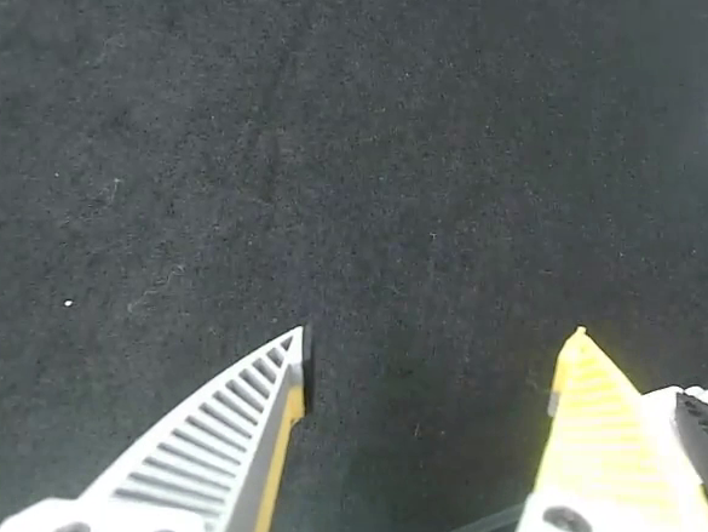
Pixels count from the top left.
### Guess how far point <156, 360> is from the lens. Reply in plain English.
From where the picture was taken, point <156, 360> is about 0.201m away.

### I'd like to know which is nearer the camera: point <427, 70> or point <177, 465>. Reply in plain English.
Comparing point <427, 70> and point <177, 465>, the smaller distance from the camera belongs to point <177, 465>.

### Tell me the distance between the camera and point <512, 402>. Reply in plain English.
The image puts point <512, 402> at a depth of 0.208m.

### Please give distance of point <427, 70> from point <156, 360>. Reply in plain English.
The segment joining point <427, 70> and point <156, 360> has a length of 0.191m.

